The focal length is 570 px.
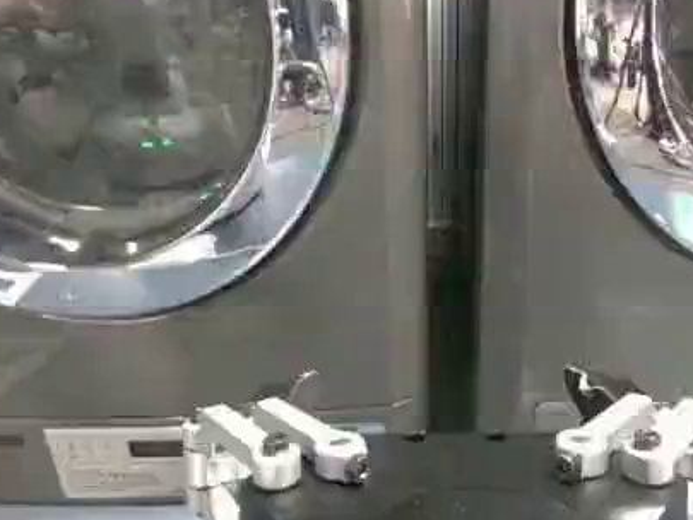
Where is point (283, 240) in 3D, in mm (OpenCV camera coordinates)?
(-66, -21, 626)

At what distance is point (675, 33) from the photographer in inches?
20.11

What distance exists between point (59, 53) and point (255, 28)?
0.199m

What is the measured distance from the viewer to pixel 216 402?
0.720m

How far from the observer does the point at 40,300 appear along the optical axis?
2.147 ft

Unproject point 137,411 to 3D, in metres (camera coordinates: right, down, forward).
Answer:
(-0.249, 0.182, 0.722)

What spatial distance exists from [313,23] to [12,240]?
0.402m

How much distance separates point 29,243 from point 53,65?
0.631 ft

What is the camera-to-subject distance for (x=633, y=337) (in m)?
0.648

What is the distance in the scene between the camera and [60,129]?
0.621m

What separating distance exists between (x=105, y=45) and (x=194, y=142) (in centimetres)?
12.0

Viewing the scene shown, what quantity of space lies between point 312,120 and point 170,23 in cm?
16.1

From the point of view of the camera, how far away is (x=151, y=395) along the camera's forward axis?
0.715m

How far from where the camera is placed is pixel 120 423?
0.727m

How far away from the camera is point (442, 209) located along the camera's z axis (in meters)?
0.669

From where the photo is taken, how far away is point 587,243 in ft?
1.989

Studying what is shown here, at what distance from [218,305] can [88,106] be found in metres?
0.247

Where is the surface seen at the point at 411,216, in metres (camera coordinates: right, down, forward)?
(0.075, -0.050, 0.644)
